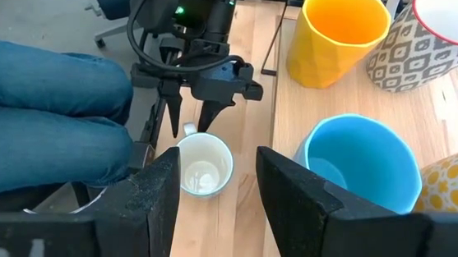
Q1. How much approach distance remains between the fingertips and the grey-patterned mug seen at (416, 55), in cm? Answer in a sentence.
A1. Measured along the approach axis, the fingertips are short of the grey-patterned mug seen at (416, 55) by 17.5 cm.

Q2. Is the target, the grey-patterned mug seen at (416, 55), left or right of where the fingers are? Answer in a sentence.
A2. From the hand's current position, the grey-patterned mug seen at (416, 55) is to the right.

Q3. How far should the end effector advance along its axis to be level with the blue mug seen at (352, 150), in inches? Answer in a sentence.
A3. Counting only the direction the gripper points, the blue mug seen at (352, 150) is ahead of the jaw tips by 5.2 in.

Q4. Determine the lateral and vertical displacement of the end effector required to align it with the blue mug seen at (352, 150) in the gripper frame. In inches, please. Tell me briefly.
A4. It's 5.6 in to the right and 2.7 in down.

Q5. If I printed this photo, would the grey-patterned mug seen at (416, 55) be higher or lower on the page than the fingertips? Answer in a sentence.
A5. In the photo, the grey-patterned mug seen at (416, 55) appears higher than the fingertips.

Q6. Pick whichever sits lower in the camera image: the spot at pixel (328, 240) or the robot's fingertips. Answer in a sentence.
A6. The spot at pixel (328, 240) is lower in the camera image.

